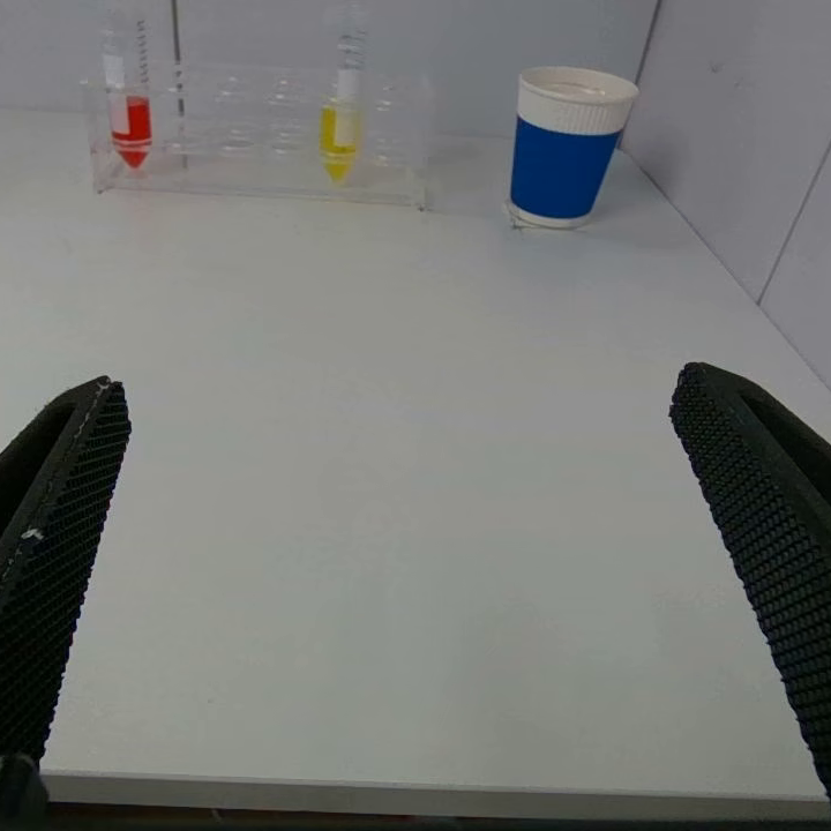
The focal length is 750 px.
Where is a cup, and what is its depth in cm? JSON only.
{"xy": [575, 102], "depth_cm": 46.1}
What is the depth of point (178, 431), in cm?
33.1
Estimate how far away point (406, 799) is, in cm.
21.3
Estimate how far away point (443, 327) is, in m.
0.411
